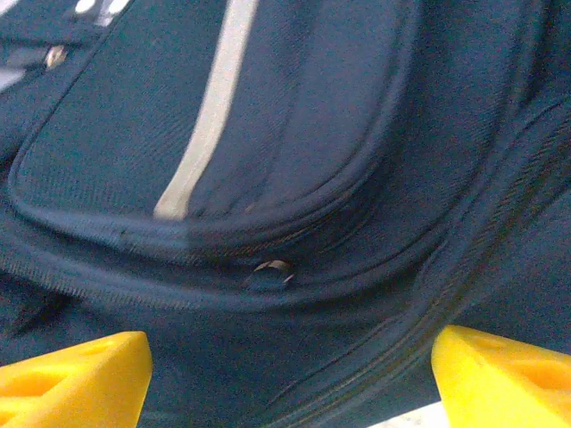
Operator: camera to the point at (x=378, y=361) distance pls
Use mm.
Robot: 92mm.
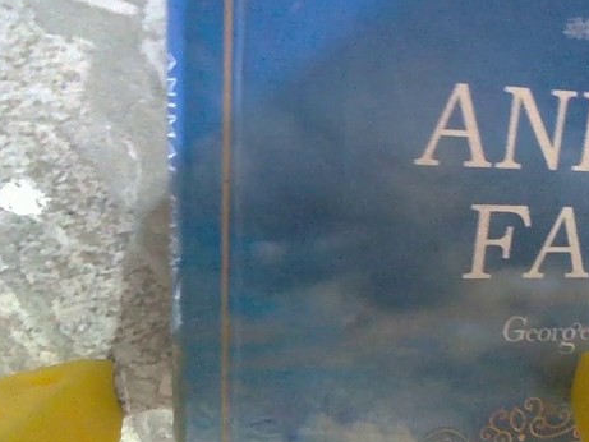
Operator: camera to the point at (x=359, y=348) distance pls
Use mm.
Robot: 85mm.
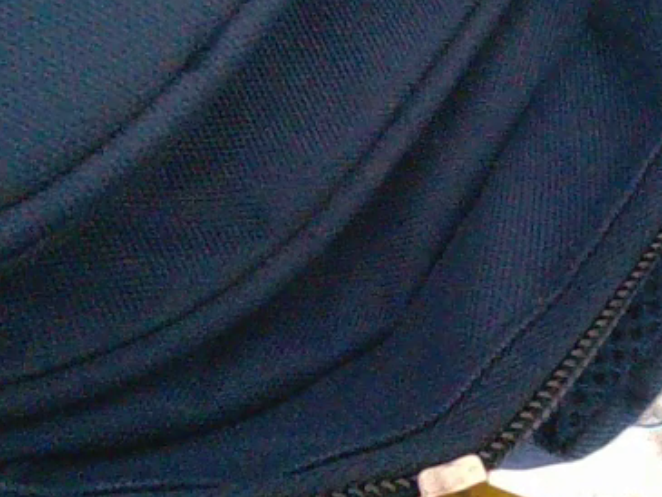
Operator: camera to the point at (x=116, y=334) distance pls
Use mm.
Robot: 100mm.
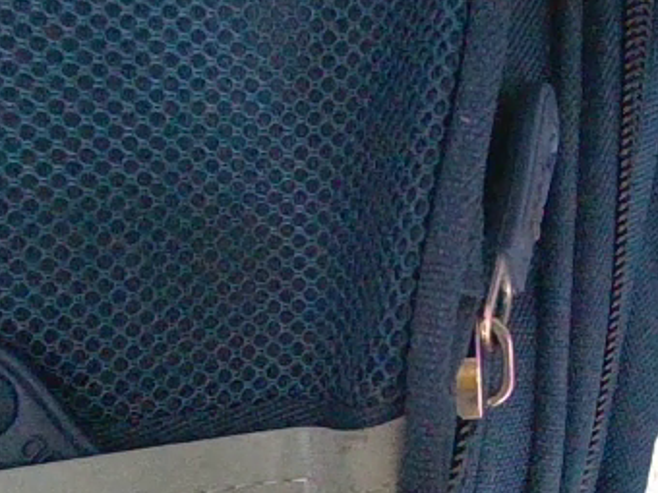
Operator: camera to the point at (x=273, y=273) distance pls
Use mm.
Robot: 97mm.
